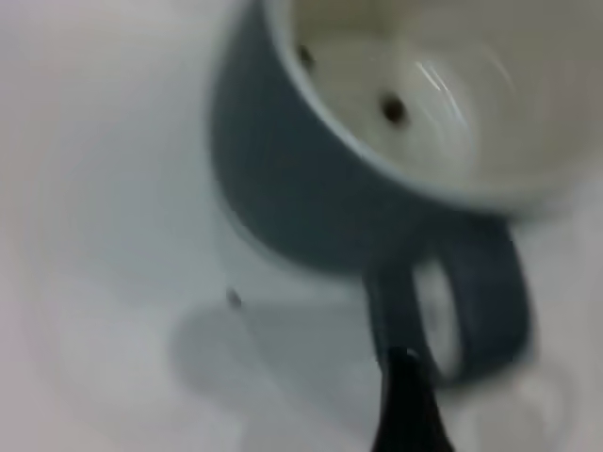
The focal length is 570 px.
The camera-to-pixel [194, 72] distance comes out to 18.0cm.
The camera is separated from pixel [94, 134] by 17.1cm.
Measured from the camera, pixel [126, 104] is 17.4cm away.
